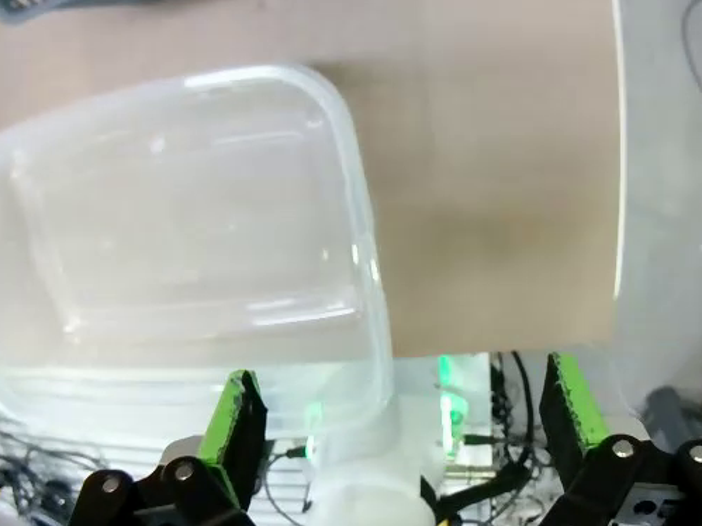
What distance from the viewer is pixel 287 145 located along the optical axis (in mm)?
328

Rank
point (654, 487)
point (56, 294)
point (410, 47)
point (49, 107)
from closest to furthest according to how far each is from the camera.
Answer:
point (654, 487) < point (410, 47) < point (49, 107) < point (56, 294)

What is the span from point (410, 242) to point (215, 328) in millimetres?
167

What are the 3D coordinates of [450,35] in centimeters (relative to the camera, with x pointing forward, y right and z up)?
(28.8, 6.0, 13.9)

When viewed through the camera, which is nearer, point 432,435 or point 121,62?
point 121,62

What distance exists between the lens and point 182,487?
94 mm

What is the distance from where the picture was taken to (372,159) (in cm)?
32.5

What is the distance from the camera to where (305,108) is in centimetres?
31.7

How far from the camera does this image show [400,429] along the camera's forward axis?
0.454m

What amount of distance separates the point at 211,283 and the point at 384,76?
0.195 metres

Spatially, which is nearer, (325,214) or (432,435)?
(325,214)

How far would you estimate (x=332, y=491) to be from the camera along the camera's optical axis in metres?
0.397

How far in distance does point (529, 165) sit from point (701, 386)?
149.6 cm

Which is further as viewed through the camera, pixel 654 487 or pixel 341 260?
pixel 341 260

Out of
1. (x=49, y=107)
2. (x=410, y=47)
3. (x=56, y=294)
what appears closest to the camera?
(x=410, y=47)

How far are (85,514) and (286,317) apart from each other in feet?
0.969

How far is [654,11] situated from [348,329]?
111.3 cm

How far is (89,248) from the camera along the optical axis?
37.9 centimetres

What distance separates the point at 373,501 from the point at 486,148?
27.9 centimetres

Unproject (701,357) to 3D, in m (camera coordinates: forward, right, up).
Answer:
(1.290, 1.067, -0.299)

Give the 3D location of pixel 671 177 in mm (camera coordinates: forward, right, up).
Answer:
(1102, 807, 215)

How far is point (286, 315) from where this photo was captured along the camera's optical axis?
1.241ft

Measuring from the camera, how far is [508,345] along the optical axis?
14.39 inches
